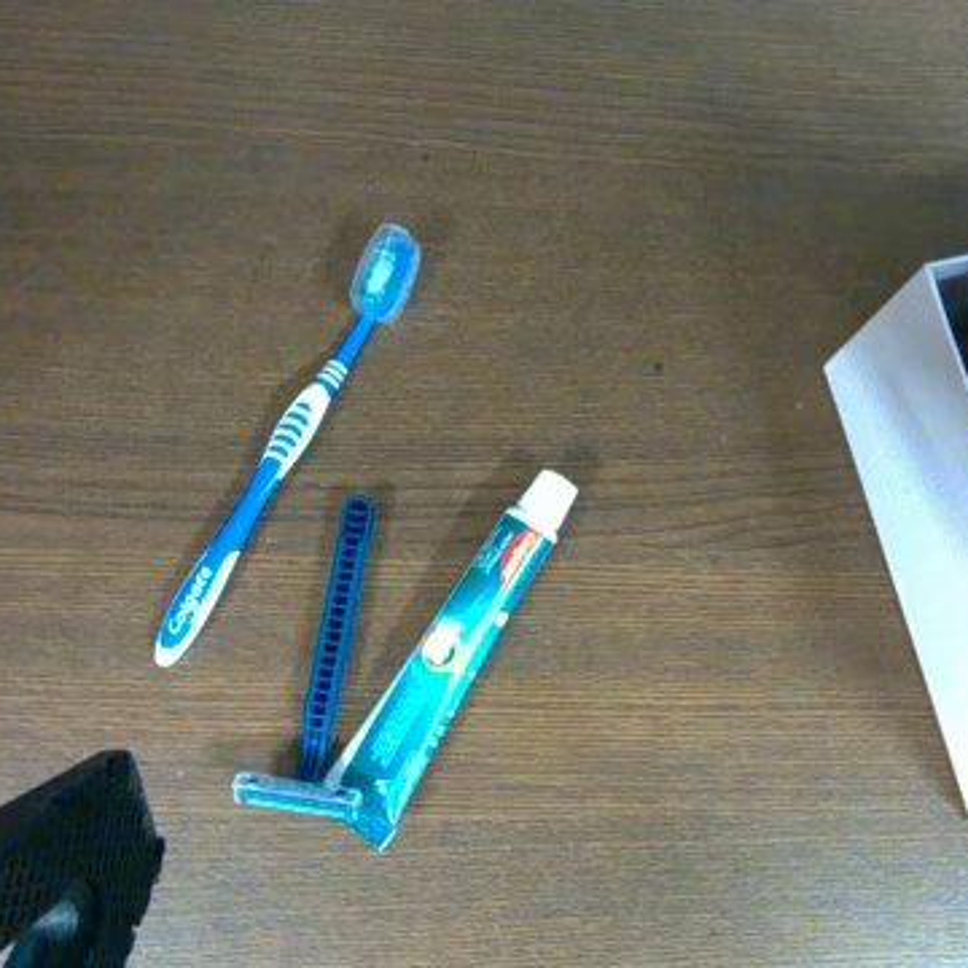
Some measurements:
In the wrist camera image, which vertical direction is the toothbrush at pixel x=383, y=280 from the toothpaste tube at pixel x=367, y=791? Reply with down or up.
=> up
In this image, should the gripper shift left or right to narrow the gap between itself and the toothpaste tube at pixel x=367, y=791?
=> left
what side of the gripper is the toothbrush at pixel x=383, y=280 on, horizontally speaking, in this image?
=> left
